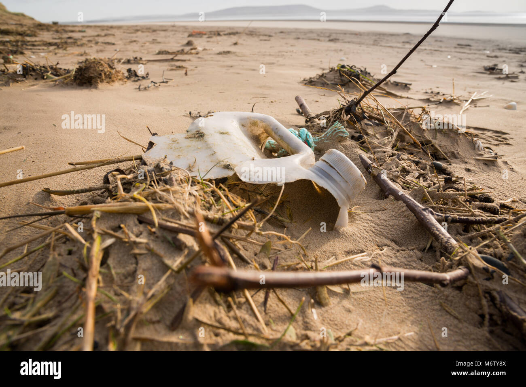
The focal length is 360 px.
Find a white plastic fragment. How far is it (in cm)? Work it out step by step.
Position in the image: (250, 157)
Opposite edges: (152, 136), (365, 180)
Apparent span = √((365 - 152)² + (180 - 136)²) = 217 px
True span ≈ 19.7 cm
Depth = focal length × true span / apparent span = 360 × 19.7 / 217 = 32.7 cm
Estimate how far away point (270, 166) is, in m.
0.310
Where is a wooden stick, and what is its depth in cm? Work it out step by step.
Position in the image: (310, 278)
Opposite edges: (193, 280), (468, 271)
Apparent span = √((468 - 193)² + (280 - 271)²) = 275 px
True span ≈ 14.6 cm
Depth = focal length × true span / apparent span = 360 × 14.6 / 275 = 19.1 cm
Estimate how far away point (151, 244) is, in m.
0.239
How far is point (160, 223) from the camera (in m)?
0.247
